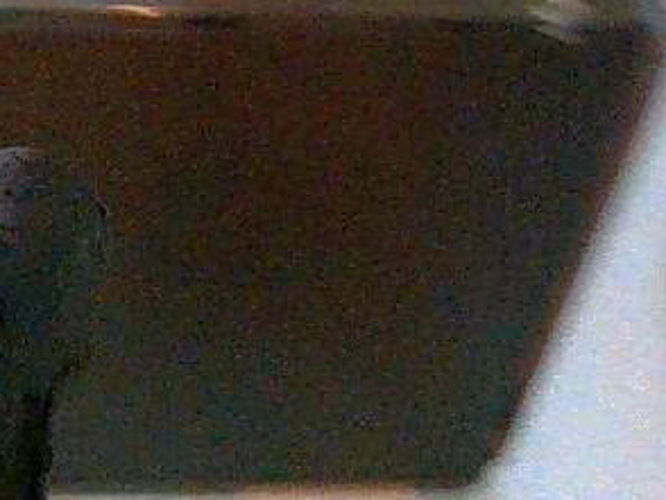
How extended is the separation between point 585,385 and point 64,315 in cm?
57.8

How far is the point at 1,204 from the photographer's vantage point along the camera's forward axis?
0.08 meters

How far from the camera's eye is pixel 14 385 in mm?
75

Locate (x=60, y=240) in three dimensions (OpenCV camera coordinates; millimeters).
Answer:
(-25, -1, 84)

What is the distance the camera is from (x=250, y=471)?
0.83 metres

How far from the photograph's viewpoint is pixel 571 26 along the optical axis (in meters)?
0.44

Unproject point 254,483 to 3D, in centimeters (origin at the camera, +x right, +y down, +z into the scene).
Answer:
(-6.9, 20.5, 85.2)

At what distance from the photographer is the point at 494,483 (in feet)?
2.79

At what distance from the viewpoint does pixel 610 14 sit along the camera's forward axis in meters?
0.45

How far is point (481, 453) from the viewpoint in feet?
2.66

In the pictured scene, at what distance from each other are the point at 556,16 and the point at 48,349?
0.41m

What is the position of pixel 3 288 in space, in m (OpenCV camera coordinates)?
(-0.026, 0.003, 0.074)

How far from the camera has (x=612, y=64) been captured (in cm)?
45.7

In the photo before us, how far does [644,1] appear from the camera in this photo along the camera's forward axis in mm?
457
